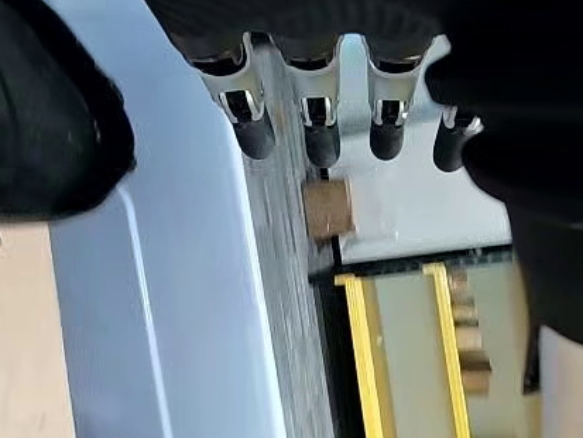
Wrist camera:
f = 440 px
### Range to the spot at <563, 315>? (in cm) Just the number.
6.1

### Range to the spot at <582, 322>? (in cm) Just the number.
5.9

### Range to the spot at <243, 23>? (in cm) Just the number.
9.2

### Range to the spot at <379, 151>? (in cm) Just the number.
18.8

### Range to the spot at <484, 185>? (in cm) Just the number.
6.7

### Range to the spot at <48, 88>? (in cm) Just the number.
23.9

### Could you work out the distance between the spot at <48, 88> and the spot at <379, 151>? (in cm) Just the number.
16.7

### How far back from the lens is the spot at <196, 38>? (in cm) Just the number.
10.2

